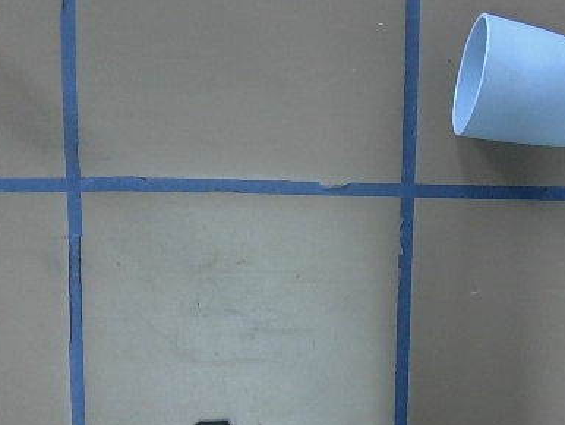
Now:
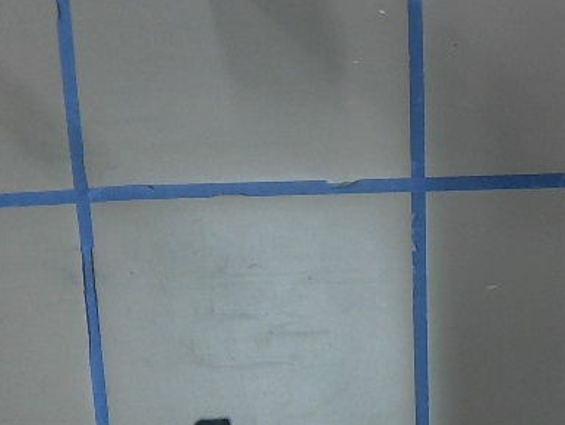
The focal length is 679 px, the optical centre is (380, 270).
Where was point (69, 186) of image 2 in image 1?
[60, 174]
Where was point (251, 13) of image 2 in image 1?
[254, 18]
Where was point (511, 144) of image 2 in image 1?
[497, 157]
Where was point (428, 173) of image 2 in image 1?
[417, 180]
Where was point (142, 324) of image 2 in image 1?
[126, 315]
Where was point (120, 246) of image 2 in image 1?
[109, 237]
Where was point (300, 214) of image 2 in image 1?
[292, 214]
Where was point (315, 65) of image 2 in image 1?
[314, 70]
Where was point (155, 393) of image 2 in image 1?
[135, 386]
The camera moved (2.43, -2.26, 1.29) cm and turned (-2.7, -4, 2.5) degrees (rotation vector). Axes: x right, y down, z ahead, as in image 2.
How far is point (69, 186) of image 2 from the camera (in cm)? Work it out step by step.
Match in image 1: (60, 174)
Lens distortion: small
Without the rotation = (60, 174) rotated by (2.7, 4, -2.5) degrees = (110, 157)
Disparity in x = 110 - 69 = 41 px
Pixels from centre = 110 - 380 = -270 px
Depth = (focal length · move right - pixels from centre · move ahead) / disparity = (679 · 2.43 - (-270) · 1.29) / 41 = (1649.97 - (-348.3)) / 41 = 1998.27 / 41 = 48.7 cm
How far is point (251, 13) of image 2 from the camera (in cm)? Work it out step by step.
Match in image 1: (254, 18)
Lens distortion: small
Without the rotation = (254, 18) rotated by (2.7, 4, -2.5) degrees = (289, -11)
Disparity in x = 289 - 251 = 38 px
Pixels from centre = 289 - 380 = -91 px
Depth = (focal length · move right - pixels from centre · move ahead) / disparity = (679 · 2.43 - (-91) · 1.29) / 38 = (1649.97 - (-117.39)) / 38 = 1767.36 / 38 = 46.5 cm
